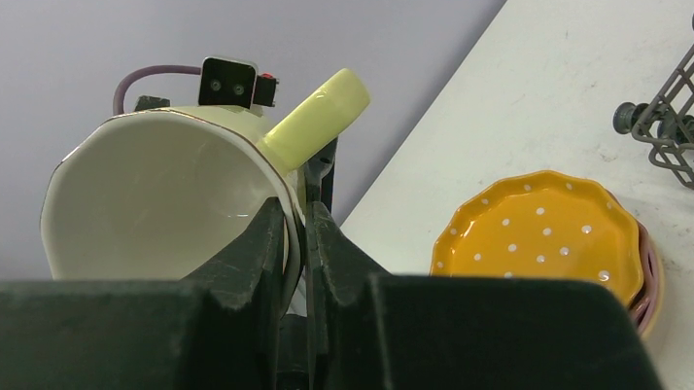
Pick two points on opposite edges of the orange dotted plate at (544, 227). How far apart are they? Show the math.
True size ≈ 17.6 cm
Edges: (453, 217), (637, 245)
Size in the image = √((637 - 453)² + (245 - 217)²) = 186 px
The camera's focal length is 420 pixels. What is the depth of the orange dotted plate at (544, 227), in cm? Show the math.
Distance = focal length × true size / size in the image = 420 × 17.6 / 186 = 39.7 cm
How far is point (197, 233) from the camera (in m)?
0.167
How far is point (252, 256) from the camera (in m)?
0.093
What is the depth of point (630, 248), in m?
0.331
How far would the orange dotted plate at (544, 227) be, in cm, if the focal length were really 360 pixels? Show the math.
Distance = focal length × true size / size in the image = 360 × 17.6 / 186 = 34.1 cm
